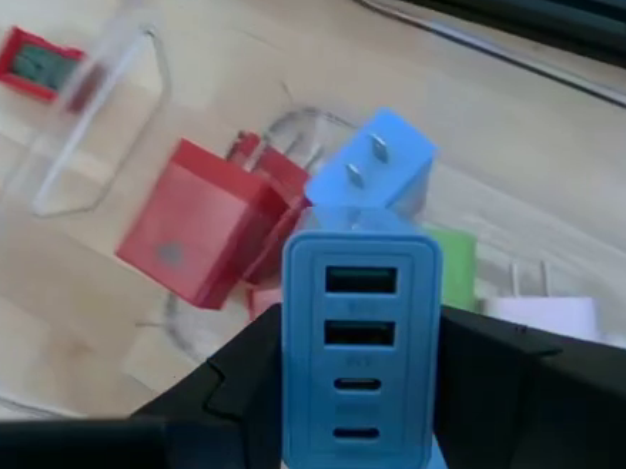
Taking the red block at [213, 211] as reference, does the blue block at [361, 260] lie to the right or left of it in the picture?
right
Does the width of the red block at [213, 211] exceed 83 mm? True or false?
False.
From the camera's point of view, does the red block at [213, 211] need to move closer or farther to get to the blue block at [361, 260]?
closer
